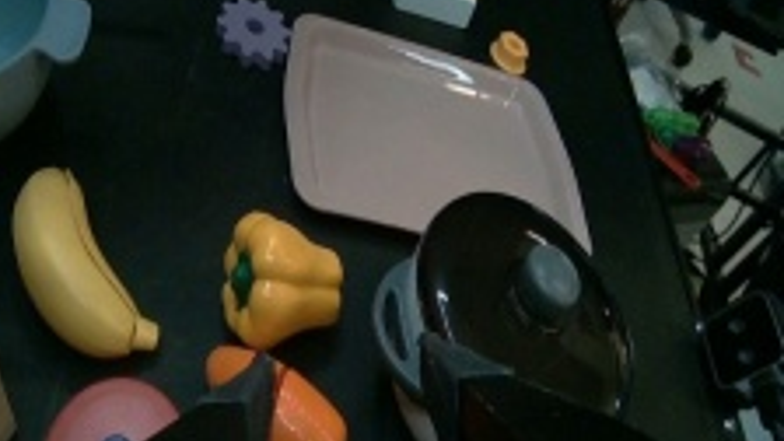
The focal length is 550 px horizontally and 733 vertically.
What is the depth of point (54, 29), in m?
0.281
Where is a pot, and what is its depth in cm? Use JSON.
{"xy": [491, 274], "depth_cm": 25.1}
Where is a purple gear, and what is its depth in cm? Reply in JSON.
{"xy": [253, 33], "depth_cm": 41.7}
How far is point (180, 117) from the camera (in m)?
0.360
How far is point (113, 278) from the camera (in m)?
0.273
